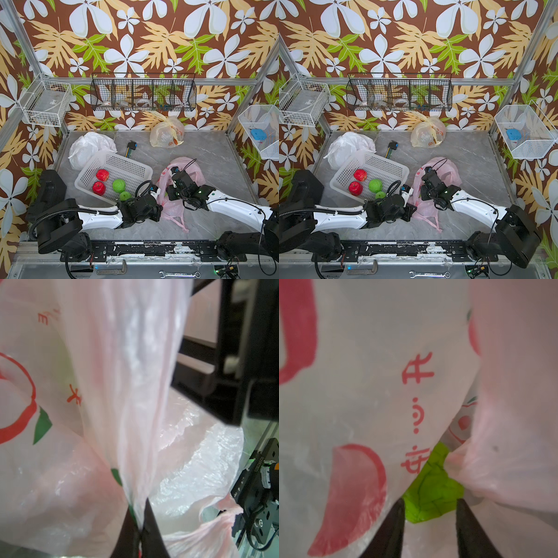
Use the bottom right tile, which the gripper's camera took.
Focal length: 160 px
Query: If you measured straight from the surface at 435,468 to the surface at 490,546 with a ruler, what would you get? I need it in centimeters. Round it.
Result: 11cm.
Query: am i right that the surface at 450,531 is further from camera than the surface at 460,544
Result: Yep.
Query: I want to know how far the surface at 490,546 is from the camera. I need it in centimeters. Round it.
Result: 6cm.
Query: If you stretched a string from the surface at 460,544 straight to the surface at 445,435, how long would it be? I need it in centimeters. Round it.
Result: 10cm.
Query: Camera-to-surface at 474,497 range? I need it in centimeters. Round it.
Result: 15cm.
